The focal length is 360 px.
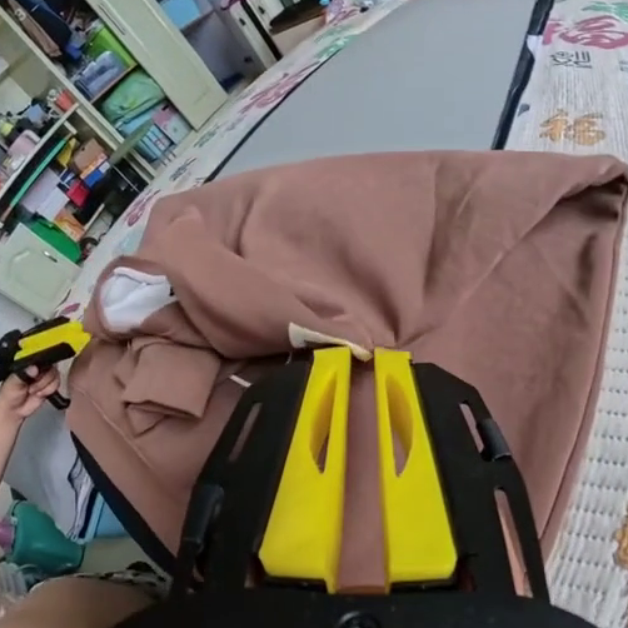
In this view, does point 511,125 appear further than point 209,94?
No

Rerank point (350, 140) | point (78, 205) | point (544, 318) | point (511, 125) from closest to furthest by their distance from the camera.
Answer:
1. point (544, 318)
2. point (511, 125)
3. point (350, 140)
4. point (78, 205)

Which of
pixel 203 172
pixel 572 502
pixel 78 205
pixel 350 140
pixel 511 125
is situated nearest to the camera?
pixel 572 502

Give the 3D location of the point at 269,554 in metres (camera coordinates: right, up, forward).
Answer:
(-0.010, -0.045, 0.058)

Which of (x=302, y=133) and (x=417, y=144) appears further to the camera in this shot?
(x=302, y=133)

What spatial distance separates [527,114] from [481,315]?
26.8 centimetres

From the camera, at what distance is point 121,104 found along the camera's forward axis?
2.150m

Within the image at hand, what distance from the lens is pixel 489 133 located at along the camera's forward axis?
309 millimetres

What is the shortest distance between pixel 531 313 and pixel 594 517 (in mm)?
131

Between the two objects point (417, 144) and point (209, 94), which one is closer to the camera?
point (417, 144)

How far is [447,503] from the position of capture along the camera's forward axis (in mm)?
64

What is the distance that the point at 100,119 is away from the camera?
2049 millimetres

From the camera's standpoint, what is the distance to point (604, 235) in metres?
0.198

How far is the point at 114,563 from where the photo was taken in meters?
0.942

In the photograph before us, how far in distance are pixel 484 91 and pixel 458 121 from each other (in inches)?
3.01

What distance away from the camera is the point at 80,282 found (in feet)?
2.648

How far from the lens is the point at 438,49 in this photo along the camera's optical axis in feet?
1.672

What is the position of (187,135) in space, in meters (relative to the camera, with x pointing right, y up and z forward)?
(-1.003, 1.382, 2.562)

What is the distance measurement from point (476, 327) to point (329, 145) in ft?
1.117

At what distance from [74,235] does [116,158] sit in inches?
30.94

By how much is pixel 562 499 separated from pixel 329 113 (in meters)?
0.579

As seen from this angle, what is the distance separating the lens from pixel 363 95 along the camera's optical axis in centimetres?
51.0

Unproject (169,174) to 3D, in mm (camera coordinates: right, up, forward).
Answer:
(-384, 369, 886)
